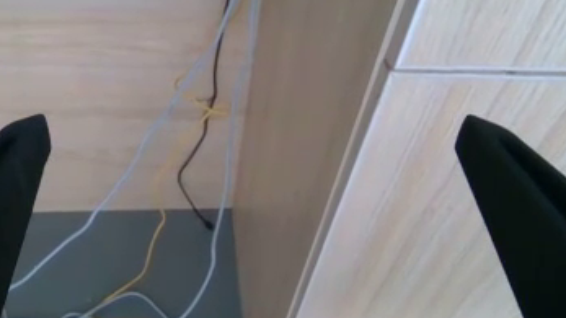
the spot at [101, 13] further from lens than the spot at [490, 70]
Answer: yes
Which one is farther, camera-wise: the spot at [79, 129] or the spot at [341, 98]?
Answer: the spot at [79, 129]
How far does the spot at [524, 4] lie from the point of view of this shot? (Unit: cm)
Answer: around 39.5 centimetres
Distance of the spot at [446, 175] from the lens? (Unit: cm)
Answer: around 52.3 centimetres
